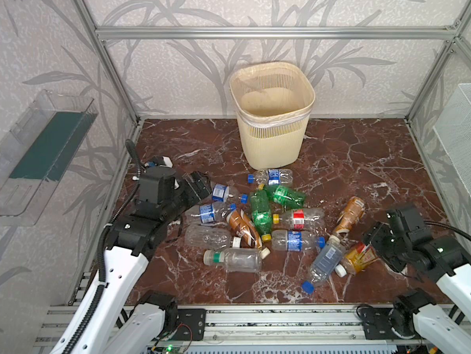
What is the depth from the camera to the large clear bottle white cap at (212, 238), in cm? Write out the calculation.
Opposite edges: (184, 238), (240, 238)
Physical size ≈ 16.6 cm
Size in pixels = 240 − 184 = 56 px
Focal length ≈ 290 px
Depth = focal length × physical size / size in pixels = 290 × 16.6 / 56 = 86.0 cm
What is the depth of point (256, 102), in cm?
107.9
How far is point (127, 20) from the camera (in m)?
0.953
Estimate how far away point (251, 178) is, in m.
1.025
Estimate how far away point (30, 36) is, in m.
0.727
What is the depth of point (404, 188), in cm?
102.2
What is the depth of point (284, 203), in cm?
98.7
